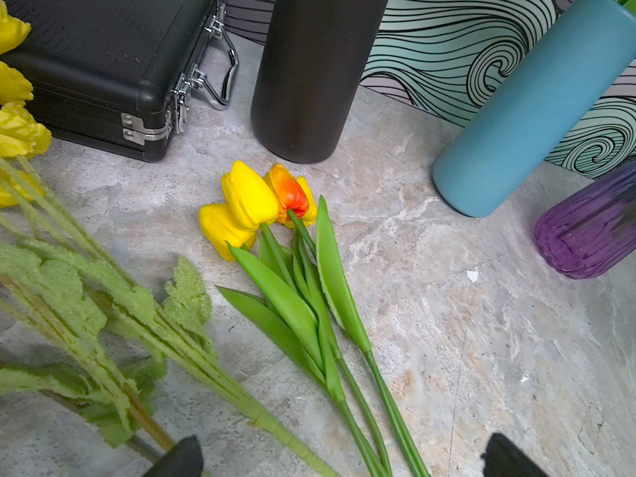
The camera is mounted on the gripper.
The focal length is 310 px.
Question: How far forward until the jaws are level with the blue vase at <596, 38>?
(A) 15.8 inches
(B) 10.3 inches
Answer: B

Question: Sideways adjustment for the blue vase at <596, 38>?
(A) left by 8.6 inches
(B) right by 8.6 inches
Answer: B

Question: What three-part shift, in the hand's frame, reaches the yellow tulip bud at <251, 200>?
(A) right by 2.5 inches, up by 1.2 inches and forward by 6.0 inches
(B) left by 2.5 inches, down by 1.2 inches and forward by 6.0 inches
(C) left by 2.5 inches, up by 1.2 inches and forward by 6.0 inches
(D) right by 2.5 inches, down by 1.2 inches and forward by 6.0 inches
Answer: C

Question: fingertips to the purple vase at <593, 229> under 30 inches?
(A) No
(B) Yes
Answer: B

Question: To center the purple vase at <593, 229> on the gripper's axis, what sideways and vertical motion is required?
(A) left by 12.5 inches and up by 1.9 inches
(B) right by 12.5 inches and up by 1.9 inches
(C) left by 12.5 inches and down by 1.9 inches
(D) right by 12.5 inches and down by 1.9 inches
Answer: D

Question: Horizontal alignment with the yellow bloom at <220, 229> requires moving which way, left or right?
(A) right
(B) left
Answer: B

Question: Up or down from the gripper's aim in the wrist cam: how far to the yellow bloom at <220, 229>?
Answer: up by 0.3 inches

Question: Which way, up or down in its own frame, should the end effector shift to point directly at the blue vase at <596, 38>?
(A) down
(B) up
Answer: B

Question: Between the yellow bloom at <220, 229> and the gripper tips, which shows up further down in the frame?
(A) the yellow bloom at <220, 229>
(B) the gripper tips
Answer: B

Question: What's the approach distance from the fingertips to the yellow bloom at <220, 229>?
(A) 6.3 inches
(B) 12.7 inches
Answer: A

